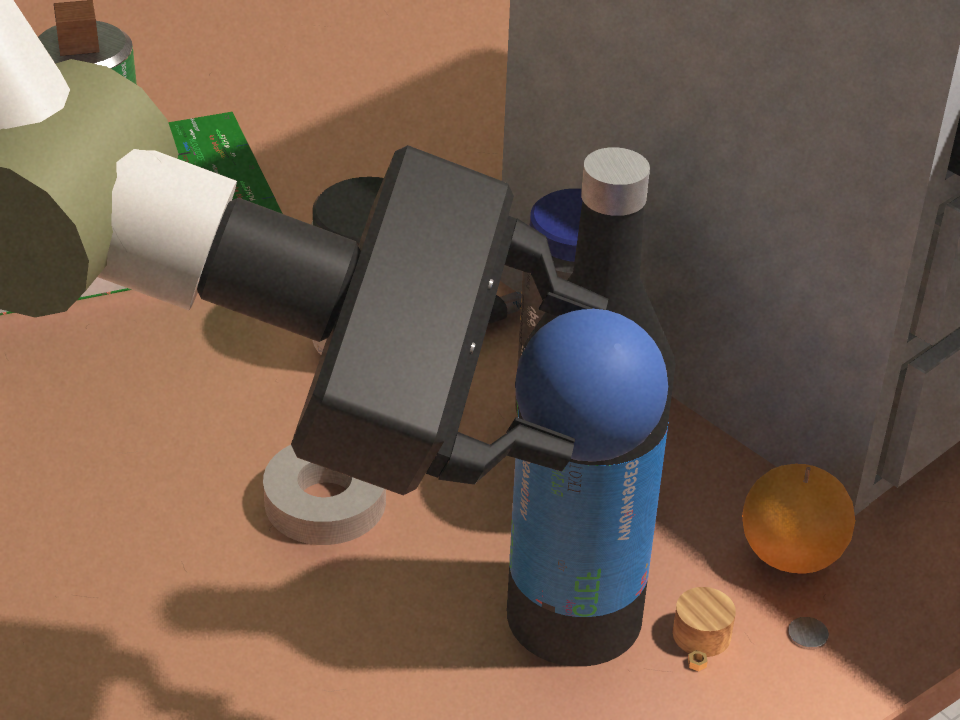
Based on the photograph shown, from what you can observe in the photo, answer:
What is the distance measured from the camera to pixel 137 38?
1488mm

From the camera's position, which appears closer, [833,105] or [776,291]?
[833,105]

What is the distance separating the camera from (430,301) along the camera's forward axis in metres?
0.758

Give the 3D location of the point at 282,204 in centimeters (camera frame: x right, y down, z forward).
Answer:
(-14.2, -11.2, 131.8)

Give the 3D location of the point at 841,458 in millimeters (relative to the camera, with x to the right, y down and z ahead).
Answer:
(212, 58, 1076)

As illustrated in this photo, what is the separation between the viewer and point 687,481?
43.74 inches

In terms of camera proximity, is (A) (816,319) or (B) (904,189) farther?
(A) (816,319)

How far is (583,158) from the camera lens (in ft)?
3.719

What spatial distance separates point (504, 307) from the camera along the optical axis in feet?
3.989

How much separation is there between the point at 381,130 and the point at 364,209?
277 millimetres

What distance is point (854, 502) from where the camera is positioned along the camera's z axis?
1.084 meters

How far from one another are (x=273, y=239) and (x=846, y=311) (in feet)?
1.289

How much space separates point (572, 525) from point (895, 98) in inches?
10.66

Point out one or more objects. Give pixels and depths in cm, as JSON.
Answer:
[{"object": "ball", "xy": [593, 382], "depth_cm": 75.9}]

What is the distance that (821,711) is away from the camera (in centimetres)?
97.9

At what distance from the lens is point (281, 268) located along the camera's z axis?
2.470 feet

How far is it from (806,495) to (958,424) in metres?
0.139

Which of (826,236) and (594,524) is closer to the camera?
(594,524)
